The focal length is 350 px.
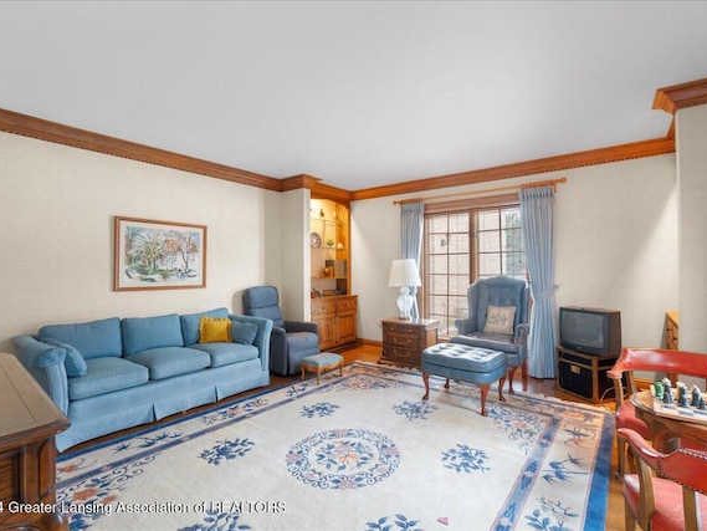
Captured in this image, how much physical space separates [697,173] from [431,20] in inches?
96.8

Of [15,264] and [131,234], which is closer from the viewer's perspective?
[15,264]

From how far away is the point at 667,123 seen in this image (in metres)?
3.38

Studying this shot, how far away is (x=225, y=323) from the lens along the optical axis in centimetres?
439

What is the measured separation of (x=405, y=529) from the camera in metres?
1.90

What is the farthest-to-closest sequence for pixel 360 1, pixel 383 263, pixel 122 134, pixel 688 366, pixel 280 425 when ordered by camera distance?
pixel 383 263 > pixel 122 134 > pixel 280 425 > pixel 688 366 > pixel 360 1

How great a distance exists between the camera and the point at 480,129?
11.7 feet

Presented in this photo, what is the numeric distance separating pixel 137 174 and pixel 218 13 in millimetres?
2814

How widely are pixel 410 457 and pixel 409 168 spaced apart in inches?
146

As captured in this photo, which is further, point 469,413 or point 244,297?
point 244,297

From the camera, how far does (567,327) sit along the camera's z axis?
400cm

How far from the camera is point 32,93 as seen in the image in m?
2.91

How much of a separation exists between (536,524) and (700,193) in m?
2.73

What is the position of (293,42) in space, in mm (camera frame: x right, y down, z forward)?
(-367, -1384, 2219)

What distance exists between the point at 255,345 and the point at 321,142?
8.10 ft

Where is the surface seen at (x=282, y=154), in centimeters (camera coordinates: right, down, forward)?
(-87, -137, 441)

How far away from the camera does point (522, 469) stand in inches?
95.3

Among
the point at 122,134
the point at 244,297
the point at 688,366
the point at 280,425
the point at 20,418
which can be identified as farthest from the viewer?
the point at 244,297

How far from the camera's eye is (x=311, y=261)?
20.3 ft

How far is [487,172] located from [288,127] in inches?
115

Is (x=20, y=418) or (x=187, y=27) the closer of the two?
(x=20, y=418)

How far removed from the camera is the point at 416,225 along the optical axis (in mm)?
5651

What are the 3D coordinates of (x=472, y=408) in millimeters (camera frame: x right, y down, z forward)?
(1183, 1410, 3459)
